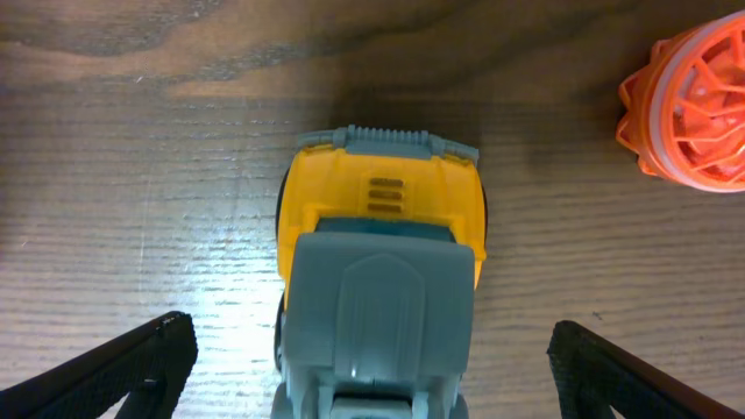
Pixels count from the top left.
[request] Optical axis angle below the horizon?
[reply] 76°
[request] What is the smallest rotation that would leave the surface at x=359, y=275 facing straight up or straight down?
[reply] 17°
